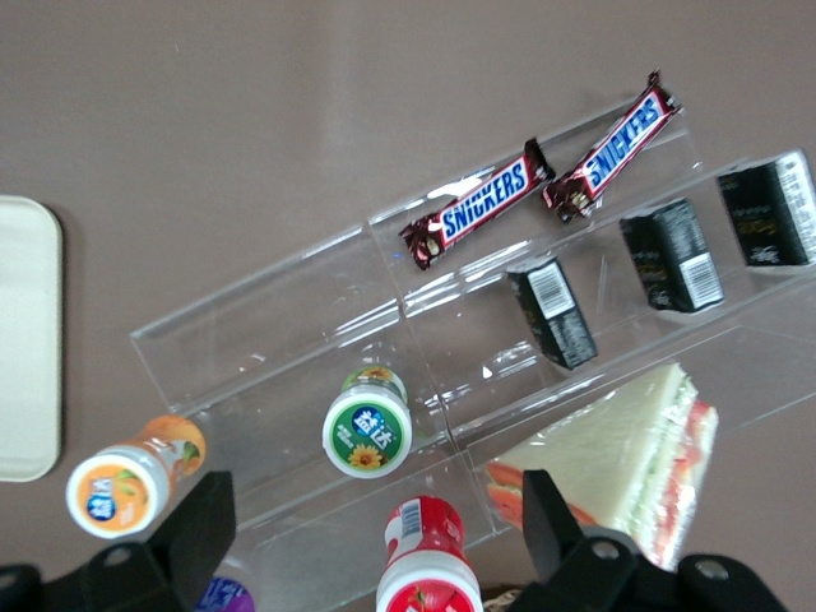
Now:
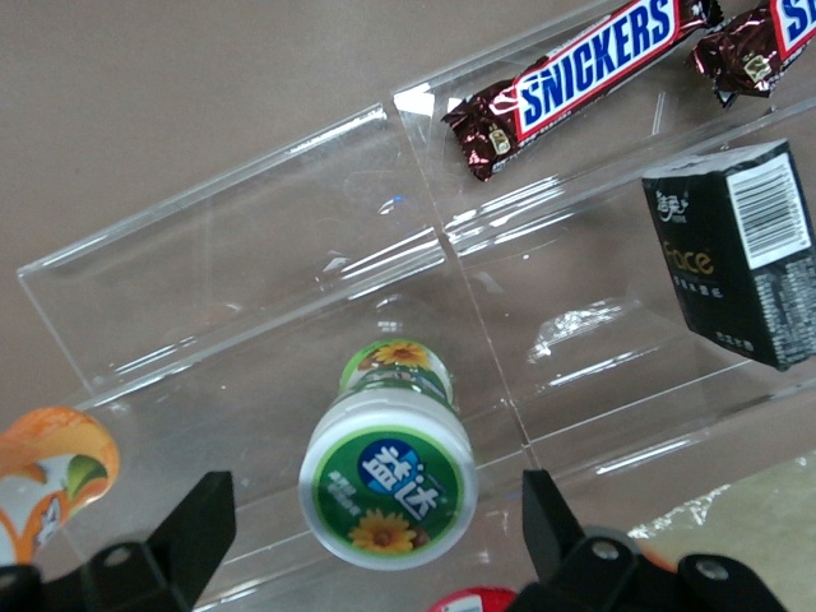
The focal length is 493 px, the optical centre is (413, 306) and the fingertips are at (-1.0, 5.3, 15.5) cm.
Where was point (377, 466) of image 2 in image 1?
[361, 421]
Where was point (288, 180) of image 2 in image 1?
[303, 272]
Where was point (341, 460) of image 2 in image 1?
[343, 419]
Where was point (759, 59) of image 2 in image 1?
[580, 196]
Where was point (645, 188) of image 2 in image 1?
[506, 276]
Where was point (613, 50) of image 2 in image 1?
[494, 195]
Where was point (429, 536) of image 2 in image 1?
[388, 458]
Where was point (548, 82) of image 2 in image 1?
[458, 213]
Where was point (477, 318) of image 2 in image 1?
[423, 355]
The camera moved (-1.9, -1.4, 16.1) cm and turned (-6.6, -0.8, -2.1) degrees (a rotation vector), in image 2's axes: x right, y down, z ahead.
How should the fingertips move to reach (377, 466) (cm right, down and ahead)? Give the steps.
Same point in image 1: (361, 421)
Lens distortion: small
Corrected for the turn = (361, 421) rotated by (6.6, 0.8, 2.1) degrees = (366, 361)
Shift in y = 361 - 466 = -105 px
Pixels from centre = 361 - 306 = 55 px
Depth = (focal length * move down - pixels from centre * move ahead) / shift = (493 * (-1.4) - 55 * 16.1) / (-105) = (-690.2 - 885.5) / (-105) = -1575.7 / (-105) = 15.0 cm
Right of the camera = (x - centre x) * depth / focal length = (377 - 413) * 15.0 / 493 = -1.1 cm
Down from the camera = (y - centre y) * depth / focal length = (466 - 306) * 15.0 / 493 = 4.9 cm
From the fingertips = (right, down, depth) - fingertips = (-1.1, 4.9, 15.0) - (-1.0, 5.3, 15.5) = (-0.1, -0.4, -0.5) cm
Is that point where the fingertips would close? yes
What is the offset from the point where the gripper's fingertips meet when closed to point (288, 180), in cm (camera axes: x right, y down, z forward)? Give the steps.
Same point in image 1: (303, 272)
Lens distortion: small
Corrected for the turn = (303, 272) rotated by (6.6, 0.8, 2.1) degrees = (311, 210)
Shift in y = 210 - 180 = 30 px
Pixels from centre = 210 - 306 = -96 px
Depth = (focal length * move down - pixels from centre * move ahead) / shift = (493 * (-1.4) - (-96) * 16.1) / 30 = (-690.2 - (-1545.6)) / 30 = 855.4 / 30 = 28.5 cm
Right of the camera = (x - centre x) * depth / focal length = (288 - 413) * 28.5 / 493 = -7.2 cm
Down from the camera = (y - centre y) * depth / focal length = (180 - 306) * 28.5 / 493 = -7.3 cm
From the fingertips = (right, down, depth) - fingertips = (-7.2, -7.3, 28.5) - (-1.0, 5.3, 15.5) = (-6.2, -12.6, 13.0) cm
Is that point where the fingertips would close? no
